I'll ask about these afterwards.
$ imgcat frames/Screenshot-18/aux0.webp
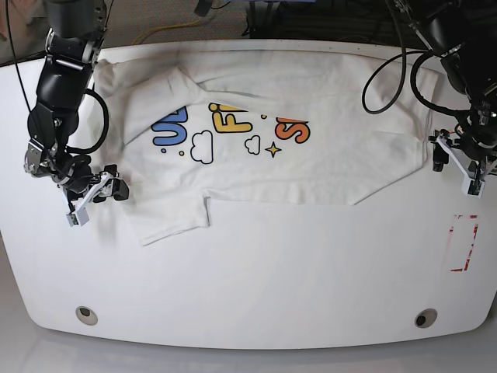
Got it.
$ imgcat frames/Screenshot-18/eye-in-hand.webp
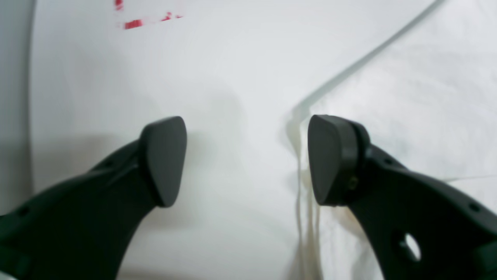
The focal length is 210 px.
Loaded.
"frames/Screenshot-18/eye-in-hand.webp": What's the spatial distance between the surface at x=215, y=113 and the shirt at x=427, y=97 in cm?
18.6 centimetres
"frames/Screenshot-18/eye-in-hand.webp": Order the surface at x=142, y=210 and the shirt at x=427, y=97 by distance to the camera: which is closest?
the surface at x=142, y=210
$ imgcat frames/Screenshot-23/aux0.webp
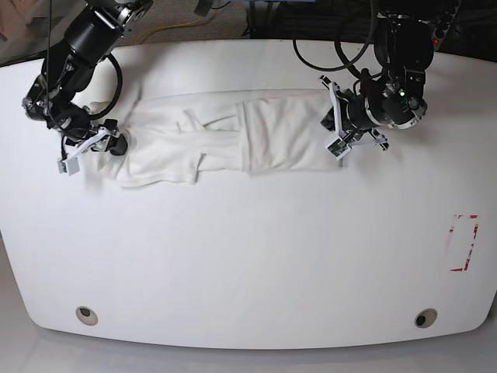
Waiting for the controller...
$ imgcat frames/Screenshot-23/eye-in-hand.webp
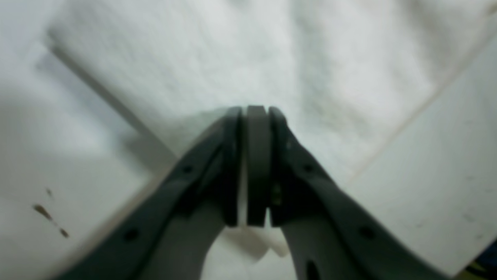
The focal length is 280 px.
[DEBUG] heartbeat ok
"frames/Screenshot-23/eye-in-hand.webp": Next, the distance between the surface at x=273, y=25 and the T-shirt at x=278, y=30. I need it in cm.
0.3 centimetres
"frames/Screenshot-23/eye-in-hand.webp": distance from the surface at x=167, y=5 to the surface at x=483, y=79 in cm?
16.5 centimetres
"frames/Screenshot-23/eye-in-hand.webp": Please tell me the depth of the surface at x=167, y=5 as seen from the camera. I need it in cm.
13.2 centimetres
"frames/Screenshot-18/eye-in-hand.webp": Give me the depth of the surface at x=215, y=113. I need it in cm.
21.3 centimetres
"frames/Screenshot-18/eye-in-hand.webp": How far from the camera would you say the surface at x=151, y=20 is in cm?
23.9 centimetres
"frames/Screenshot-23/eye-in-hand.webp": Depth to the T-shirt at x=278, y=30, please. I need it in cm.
13.8 centimetres
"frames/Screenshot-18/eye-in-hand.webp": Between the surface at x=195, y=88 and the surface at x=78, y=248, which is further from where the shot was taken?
the surface at x=195, y=88
